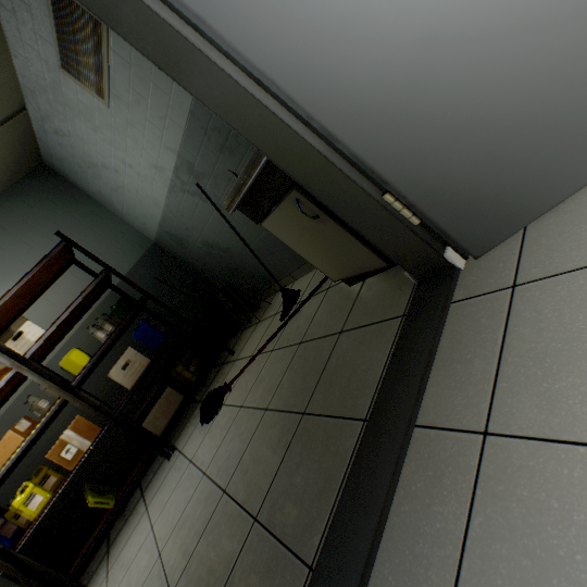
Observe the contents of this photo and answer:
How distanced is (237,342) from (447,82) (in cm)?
361

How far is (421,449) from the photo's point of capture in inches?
42.8

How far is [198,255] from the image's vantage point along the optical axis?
438 centimetres

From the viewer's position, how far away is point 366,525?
41.1 inches

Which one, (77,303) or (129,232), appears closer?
(77,303)

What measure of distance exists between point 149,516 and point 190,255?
2830 millimetres

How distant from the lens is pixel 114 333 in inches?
138

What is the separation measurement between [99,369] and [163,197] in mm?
2147

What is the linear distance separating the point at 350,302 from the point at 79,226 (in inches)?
151

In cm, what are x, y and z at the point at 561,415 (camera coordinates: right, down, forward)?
(60, 27, 83)

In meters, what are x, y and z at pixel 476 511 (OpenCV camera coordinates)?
(0.42, 0.50, 0.85)

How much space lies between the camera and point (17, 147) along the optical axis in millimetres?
3654

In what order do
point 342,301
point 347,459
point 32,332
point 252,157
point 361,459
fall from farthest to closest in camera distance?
1. point 32,332
2. point 342,301
3. point 252,157
4. point 347,459
5. point 361,459

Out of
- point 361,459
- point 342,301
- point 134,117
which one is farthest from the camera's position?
point 134,117

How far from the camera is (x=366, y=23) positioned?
990mm

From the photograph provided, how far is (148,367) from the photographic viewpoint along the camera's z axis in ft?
11.8

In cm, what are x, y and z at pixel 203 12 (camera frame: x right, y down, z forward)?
(-29, -89, 104)

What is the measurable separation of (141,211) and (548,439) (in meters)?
4.28

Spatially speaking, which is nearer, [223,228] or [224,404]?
[224,404]

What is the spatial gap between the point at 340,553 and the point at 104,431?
9.84 ft

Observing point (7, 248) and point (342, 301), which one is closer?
point (342, 301)

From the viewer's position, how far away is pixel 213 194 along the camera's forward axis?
3.15 metres

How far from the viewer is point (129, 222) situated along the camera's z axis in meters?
4.51
